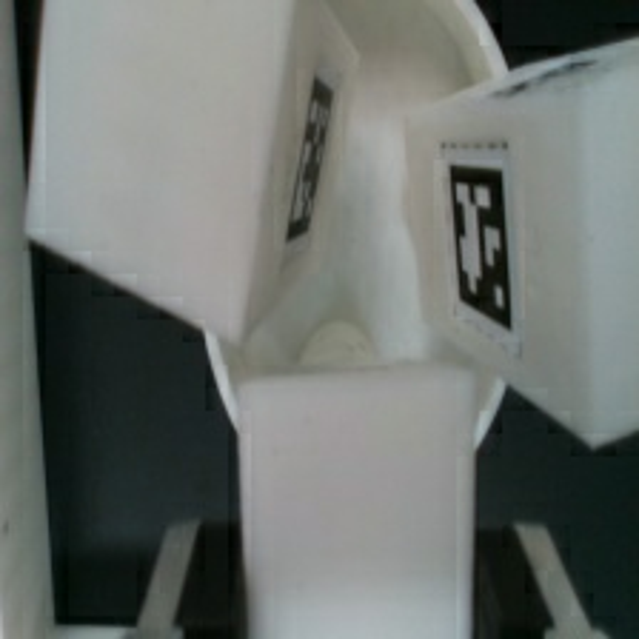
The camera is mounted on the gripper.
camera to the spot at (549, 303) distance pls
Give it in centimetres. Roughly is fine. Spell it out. Eight centimetres.
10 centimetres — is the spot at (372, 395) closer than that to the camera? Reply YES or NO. YES.
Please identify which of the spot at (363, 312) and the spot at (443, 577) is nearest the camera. The spot at (443, 577).
